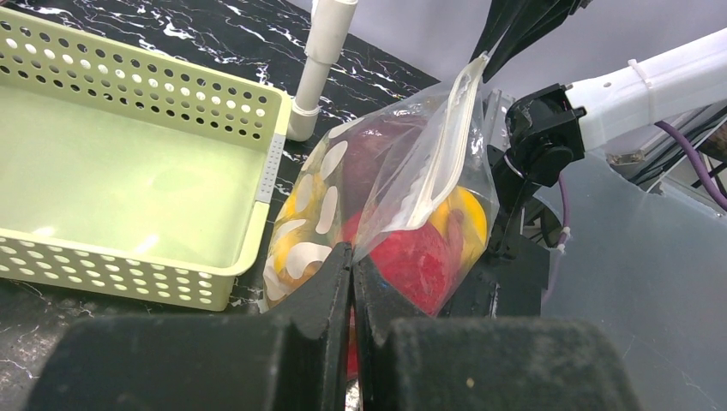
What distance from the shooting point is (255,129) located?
15.54 inches

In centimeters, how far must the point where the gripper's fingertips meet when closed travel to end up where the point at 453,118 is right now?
8.8

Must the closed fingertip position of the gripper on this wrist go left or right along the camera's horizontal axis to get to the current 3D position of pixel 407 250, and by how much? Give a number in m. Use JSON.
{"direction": "right", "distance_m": 0.030}

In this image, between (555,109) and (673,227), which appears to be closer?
(555,109)

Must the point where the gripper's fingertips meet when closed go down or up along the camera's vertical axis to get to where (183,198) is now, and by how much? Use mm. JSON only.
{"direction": "up", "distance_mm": 28}

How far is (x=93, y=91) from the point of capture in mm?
369

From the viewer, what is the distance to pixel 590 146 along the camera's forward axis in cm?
39.0

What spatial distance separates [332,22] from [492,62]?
0.472 ft

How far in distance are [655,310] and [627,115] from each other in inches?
10.59

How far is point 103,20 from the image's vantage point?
47.3 centimetres

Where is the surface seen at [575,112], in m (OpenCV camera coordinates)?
(0.223, -0.099, 0.375)

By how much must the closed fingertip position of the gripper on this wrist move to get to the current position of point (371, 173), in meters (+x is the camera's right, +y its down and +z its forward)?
(0.011, -0.039, 0.071)

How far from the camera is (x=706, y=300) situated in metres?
0.513

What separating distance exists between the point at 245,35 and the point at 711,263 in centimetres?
80.7

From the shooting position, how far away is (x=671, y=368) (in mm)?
416

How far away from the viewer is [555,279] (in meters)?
0.443

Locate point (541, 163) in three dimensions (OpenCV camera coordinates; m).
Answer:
(0.200, -0.049, 0.399)

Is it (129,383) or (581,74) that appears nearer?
(129,383)

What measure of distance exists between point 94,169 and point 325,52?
0.241m

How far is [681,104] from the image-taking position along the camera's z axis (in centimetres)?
35.6

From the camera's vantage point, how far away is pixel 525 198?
459 mm

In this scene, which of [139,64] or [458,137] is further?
[139,64]

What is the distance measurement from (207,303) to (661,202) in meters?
0.755

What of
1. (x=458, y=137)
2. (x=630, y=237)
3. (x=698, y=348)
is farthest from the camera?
(x=630, y=237)

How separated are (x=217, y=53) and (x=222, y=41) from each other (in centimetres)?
3.3

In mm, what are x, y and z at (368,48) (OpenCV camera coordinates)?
(20, -284, 651)

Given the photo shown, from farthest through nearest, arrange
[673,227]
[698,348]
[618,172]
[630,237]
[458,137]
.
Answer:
[618,172], [673,227], [630,237], [698,348], [458,137]
